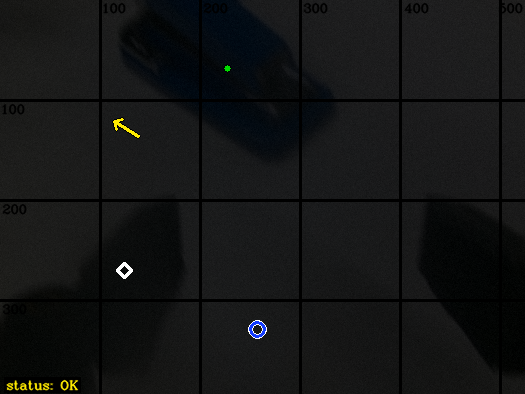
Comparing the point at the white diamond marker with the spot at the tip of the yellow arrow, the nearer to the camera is the point at the white diamond marker.
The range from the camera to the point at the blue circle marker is thirteen centimetres.
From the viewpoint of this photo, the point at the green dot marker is sixteen centimetres away.
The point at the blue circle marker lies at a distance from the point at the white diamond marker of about seven centimetres.
